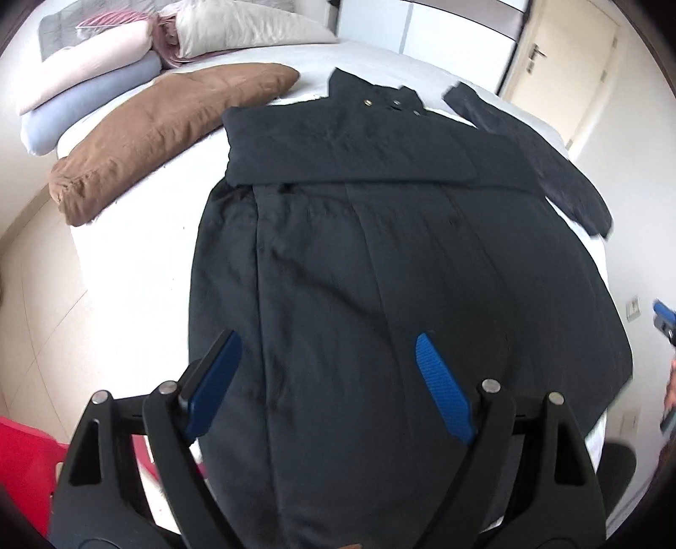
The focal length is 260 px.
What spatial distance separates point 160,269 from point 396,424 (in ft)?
0.903

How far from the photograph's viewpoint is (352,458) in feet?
0.477

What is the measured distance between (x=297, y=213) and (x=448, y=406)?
0.765 feet

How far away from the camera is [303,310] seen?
0.669ft

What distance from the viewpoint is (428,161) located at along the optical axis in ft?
1.116

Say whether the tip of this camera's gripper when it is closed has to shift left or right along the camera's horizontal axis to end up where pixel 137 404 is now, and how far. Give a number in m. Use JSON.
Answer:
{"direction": "left", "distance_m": 0.062}

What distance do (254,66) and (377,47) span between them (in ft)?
3.462

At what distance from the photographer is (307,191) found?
0.941 feet

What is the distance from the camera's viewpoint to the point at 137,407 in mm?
57

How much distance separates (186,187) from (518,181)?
1.782 ft

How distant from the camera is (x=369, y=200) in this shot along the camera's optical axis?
293 millimetres

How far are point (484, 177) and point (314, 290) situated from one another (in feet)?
1.109

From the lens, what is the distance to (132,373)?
0.186m

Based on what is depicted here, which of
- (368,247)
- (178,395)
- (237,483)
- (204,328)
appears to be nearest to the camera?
(178,395)

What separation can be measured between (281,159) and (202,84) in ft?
1.174

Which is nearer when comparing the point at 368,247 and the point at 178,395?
the point at 178,395

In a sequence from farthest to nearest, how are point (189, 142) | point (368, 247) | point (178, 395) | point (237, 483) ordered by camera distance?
point (189, 142), point (368, 247), point (237, 483), point (178, 395)

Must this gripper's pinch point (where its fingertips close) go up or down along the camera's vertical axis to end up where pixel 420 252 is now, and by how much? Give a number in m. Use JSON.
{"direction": "up", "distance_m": 0.051}

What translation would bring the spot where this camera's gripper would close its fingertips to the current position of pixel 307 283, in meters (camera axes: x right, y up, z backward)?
(-0.017, 0.023, -0.087)

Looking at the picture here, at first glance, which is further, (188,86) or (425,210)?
(188,86)

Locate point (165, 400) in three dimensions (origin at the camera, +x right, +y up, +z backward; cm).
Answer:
(-5.0, -4.1, -6.1)

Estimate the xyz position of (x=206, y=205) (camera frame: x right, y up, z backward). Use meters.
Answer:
(-0.133, 0.069, -0.258)

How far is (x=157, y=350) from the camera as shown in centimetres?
20.6

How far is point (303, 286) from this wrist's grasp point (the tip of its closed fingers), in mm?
89

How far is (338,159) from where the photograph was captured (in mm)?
312

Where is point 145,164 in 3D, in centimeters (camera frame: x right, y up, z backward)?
(-28.5, 16.4, -30.8)

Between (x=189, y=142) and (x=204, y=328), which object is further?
(x=189, y=142)
